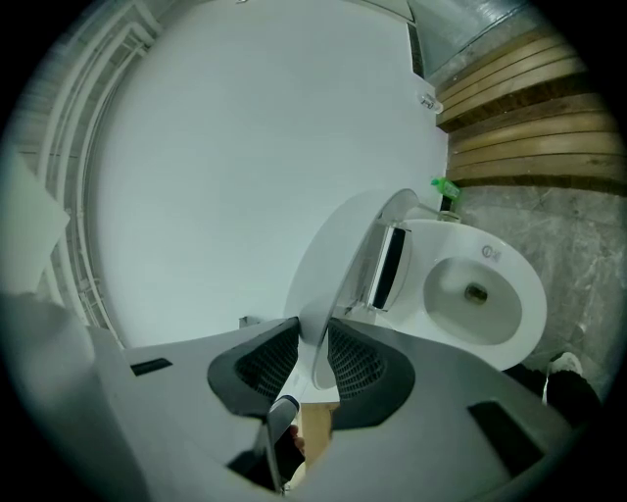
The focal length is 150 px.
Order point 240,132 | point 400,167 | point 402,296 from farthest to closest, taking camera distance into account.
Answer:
point 400,167, point 240,132, point 402,296

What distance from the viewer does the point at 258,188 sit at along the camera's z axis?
61.5 centimetres

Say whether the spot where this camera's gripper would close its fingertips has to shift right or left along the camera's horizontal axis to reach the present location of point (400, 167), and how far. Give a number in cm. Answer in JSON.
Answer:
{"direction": "right", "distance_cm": 45.2}

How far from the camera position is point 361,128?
594 mm

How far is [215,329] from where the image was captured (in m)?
0.721

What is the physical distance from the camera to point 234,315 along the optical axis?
0.716 meters

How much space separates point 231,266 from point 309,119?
0.797 meters

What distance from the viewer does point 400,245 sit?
1.561 feet

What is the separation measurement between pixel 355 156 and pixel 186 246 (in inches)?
37.35

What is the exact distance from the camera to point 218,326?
71.8 centimetres

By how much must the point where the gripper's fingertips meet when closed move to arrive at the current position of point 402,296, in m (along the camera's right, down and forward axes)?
(0.324, 0.120, 0.368)

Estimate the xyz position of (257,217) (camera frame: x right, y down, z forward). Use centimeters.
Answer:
(-25.8, -14.2, 63.8)

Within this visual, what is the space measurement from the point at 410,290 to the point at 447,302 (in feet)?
0.679

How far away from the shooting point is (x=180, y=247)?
0.620 metres

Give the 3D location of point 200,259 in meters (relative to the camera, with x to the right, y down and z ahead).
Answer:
(-0.577, 0.055, 0.643)

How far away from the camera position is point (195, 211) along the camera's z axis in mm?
598

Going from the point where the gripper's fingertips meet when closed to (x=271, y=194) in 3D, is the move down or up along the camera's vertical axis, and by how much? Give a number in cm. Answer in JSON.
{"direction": "up", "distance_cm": 29.3}

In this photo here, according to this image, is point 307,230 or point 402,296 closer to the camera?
point 402,296

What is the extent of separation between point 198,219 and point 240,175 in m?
0.298

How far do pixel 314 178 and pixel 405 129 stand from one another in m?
0.598

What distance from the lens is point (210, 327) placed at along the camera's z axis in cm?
71.5

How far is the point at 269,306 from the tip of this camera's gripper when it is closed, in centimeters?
70.3

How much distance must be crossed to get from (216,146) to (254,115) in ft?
0.773

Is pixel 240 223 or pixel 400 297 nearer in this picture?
pixel 400 297

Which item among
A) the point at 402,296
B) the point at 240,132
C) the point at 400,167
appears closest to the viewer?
the point at 402,296

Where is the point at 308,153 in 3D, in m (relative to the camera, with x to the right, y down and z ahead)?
(-0.027, -0.430, 0.603)

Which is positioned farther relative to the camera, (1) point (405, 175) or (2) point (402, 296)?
(1) point (405, 175)
